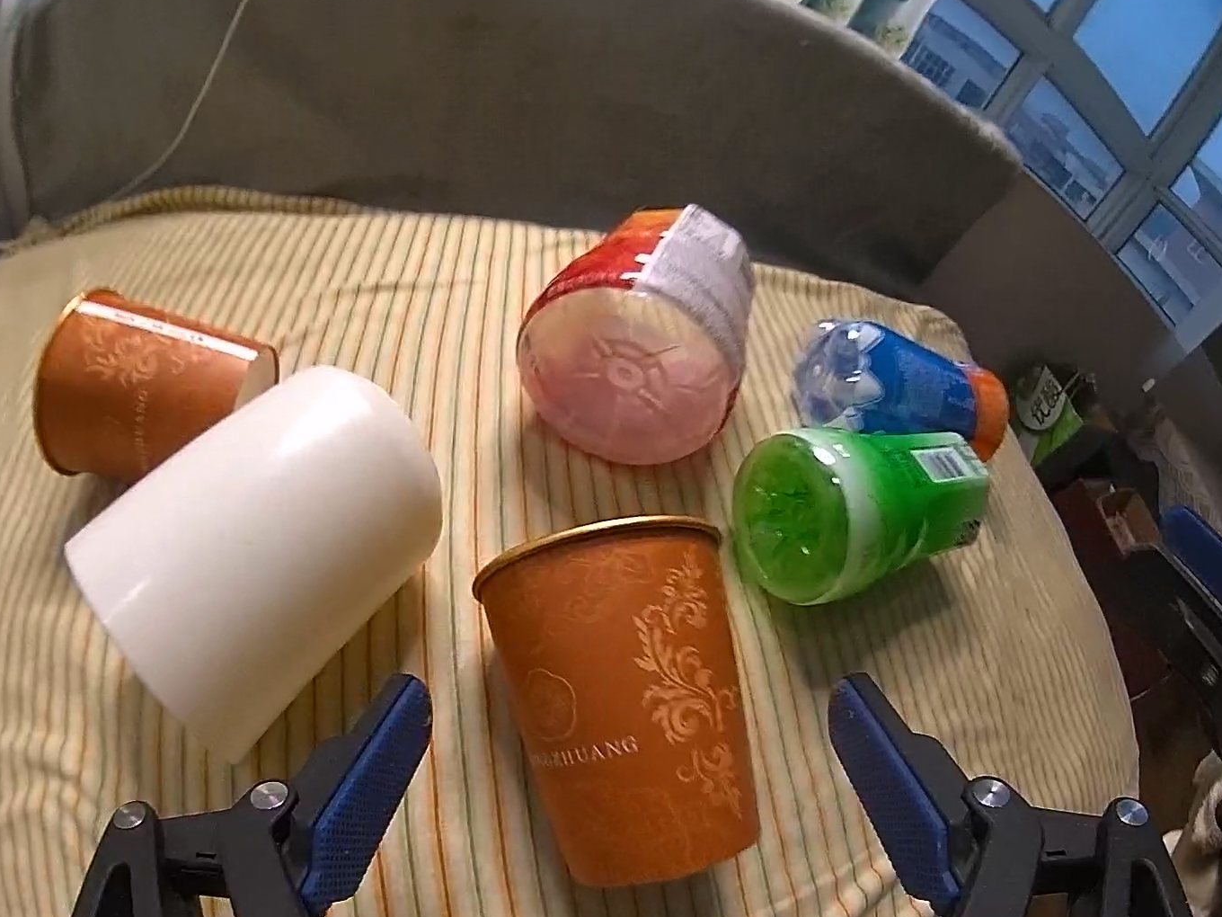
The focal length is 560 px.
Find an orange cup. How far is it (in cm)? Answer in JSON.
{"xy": [608, 618], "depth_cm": 11.9}
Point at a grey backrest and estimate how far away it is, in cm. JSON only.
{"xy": [569, 77], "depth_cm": 25.8}
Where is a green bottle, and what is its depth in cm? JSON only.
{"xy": [833, 511], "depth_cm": 17.1}
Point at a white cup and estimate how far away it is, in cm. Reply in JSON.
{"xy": [239, 565], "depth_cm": 9.5}
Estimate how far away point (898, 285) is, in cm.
45.0
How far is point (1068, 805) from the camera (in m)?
0.200
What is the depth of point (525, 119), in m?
0.277
